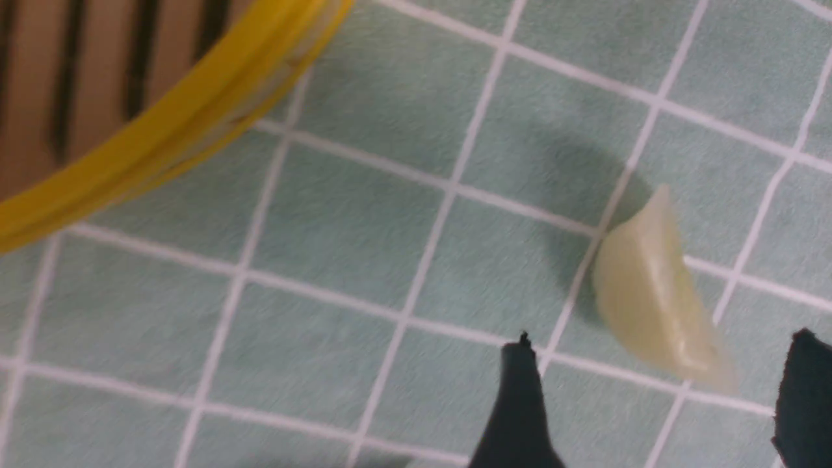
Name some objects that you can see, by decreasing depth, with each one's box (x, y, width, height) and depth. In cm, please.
1. pale yellow fruit wedge: [593, 185, 143, 208]; 18.2 cm
2. yellow basket: [0, 0, 352, 253]; 10.2 cm

